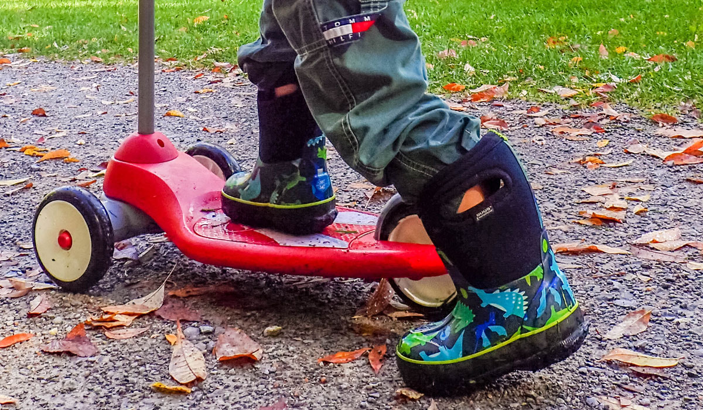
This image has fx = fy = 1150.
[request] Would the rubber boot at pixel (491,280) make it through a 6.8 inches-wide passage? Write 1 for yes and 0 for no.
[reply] 1
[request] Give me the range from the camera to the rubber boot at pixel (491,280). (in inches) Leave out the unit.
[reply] 40.4
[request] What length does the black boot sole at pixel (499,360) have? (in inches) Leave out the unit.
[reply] 6.6
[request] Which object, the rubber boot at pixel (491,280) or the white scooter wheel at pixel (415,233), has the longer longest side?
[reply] rubber boot
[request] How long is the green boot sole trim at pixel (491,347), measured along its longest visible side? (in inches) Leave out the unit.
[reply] 6.5
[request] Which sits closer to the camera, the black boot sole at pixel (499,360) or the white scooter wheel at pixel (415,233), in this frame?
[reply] black boot sole
